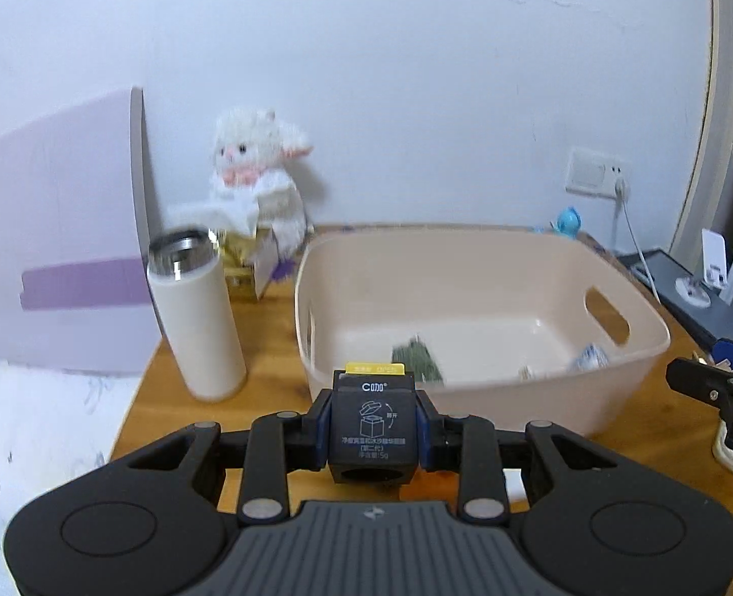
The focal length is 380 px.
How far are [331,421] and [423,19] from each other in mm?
602

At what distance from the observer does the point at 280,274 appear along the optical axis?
1.692ft

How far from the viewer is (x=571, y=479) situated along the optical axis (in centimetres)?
6.2

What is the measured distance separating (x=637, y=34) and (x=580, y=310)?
24.20 inches

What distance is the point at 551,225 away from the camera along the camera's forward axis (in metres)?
0.688

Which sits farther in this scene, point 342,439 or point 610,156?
point 610,156

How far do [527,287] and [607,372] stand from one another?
0.672ft

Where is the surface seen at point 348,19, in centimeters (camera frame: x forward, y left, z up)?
(46.7, 3.1, 43.1)

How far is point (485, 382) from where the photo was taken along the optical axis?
19.6 centimetres

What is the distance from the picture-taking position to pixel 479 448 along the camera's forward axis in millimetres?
82

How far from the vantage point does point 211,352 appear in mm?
302

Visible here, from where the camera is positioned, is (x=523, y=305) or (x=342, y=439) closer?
(x=342, y=439)

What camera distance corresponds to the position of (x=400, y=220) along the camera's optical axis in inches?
26.36

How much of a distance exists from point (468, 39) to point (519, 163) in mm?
242

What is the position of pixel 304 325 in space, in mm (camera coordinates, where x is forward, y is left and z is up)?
(270, 45, -20)

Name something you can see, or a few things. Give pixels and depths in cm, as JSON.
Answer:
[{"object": "plush lamb", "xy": [257, 180], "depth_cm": 49.0}, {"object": "beige bin", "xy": [642, 363], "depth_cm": 21.6}, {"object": "white bottle", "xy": [196, 322], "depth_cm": 27.9}, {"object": "small black box", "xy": [374, 423], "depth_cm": 12.3}, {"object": "purple board", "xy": [54, 241], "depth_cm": 51.9}]

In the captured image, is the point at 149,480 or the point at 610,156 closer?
the point at 149,480

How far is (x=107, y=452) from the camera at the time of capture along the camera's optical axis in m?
0.500
